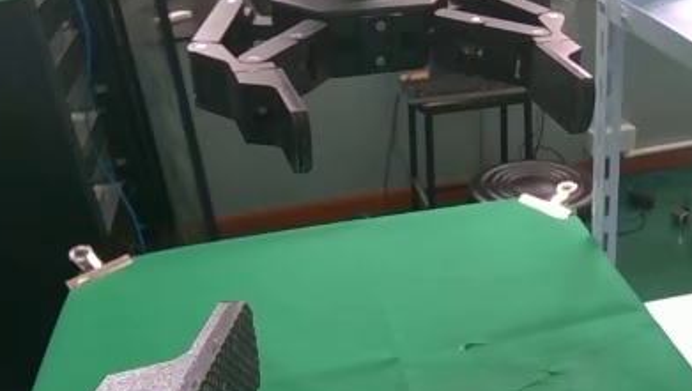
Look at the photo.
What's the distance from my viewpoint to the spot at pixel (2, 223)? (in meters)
1.812 m
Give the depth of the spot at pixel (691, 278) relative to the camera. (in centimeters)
210.3 cm
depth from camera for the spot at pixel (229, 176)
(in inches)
101.3 in
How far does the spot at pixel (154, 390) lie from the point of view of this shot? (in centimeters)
12.2 cm
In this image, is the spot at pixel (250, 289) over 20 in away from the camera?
yes
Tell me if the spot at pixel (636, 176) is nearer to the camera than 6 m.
yes
